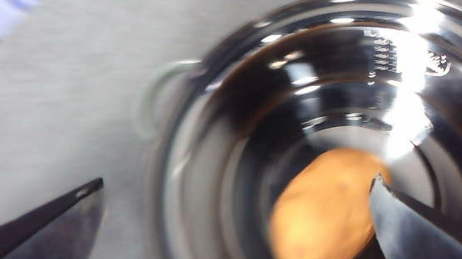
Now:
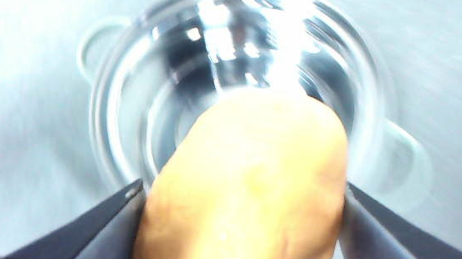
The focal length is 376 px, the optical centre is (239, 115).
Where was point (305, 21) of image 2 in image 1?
[426, 40]
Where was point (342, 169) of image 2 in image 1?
moved
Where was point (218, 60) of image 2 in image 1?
[305, 98]
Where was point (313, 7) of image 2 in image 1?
[438, 20]
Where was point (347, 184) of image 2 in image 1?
on the gripper
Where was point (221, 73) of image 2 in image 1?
[309, 114]
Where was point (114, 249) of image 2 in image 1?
on the gripper
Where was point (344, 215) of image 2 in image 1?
on the gripper
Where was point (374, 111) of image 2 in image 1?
out of view
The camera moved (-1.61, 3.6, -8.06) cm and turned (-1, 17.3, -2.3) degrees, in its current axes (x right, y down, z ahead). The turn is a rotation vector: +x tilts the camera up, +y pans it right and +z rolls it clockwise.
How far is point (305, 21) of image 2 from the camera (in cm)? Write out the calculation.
In image 1: (426, 40)
Lens distortion: small
Without the rotation = (426, 40) rotated by (1, -17.3, 2.3) degrees = (303, 45)
Shift in y = 45 - 21 = 24 px
Pixels from centre = 45 - 115 = -70 px
Depth = (focal length * move down - pixels from centre * move ahead) / shift = (376 * 3.6 - (-70) * (-8.06)) / 24 = (1353.6 - 564.2) / 24 = 789.4 / 24 = 32.9 cm
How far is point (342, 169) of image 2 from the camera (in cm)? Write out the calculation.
In image 1: it moved, so can't triangulate
Estimated depth ~ 11.4 cm
